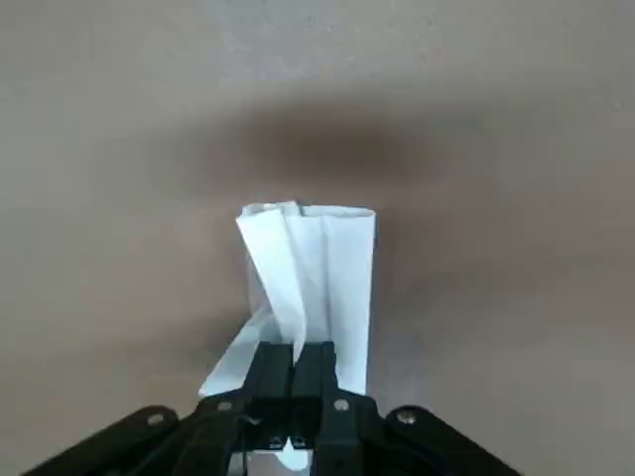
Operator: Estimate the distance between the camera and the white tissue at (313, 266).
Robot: around 148 mm
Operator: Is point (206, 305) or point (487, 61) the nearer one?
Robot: point (487, 61)
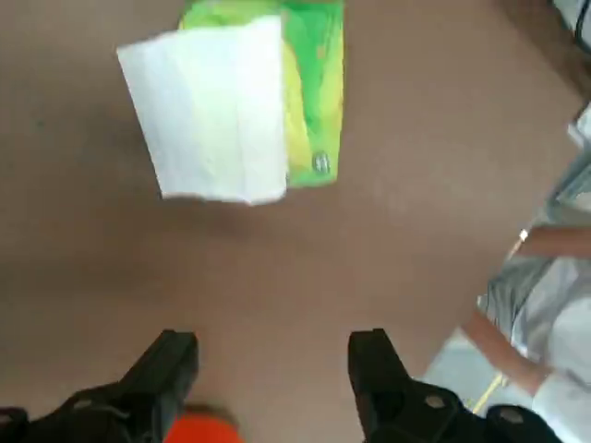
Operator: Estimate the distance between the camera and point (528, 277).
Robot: around 941 mm
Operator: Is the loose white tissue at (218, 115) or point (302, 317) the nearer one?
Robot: the loose white tissue at (218, 115)
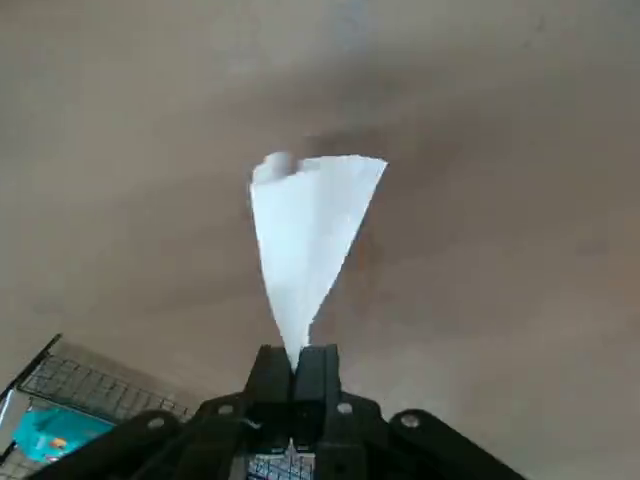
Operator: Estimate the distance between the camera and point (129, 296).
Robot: around 359 mm
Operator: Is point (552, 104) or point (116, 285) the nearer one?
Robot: point (552, 104)
